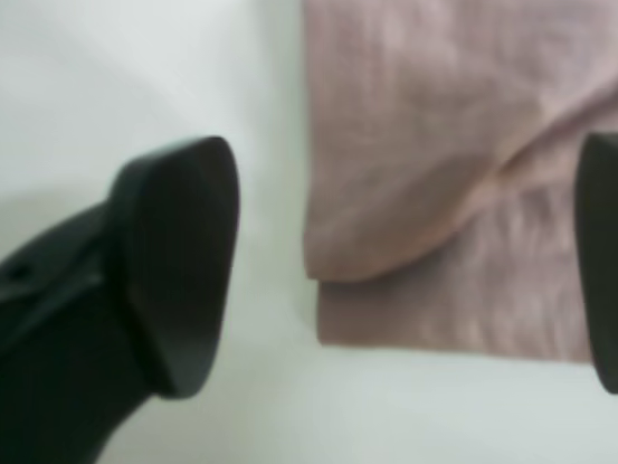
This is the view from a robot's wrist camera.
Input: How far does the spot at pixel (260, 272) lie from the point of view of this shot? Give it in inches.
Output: It's about 7.6 inches away.
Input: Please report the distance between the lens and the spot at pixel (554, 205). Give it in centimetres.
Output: 15.8 centimetres from the camera.
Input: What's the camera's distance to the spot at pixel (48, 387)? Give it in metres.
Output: Estimated at 0.079 metres.
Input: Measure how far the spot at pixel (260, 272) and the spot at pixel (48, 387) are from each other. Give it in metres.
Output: 0.117 metres
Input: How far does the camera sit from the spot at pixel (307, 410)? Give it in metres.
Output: 0.197 metres from the camera.
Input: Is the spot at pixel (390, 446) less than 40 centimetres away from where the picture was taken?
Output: yep
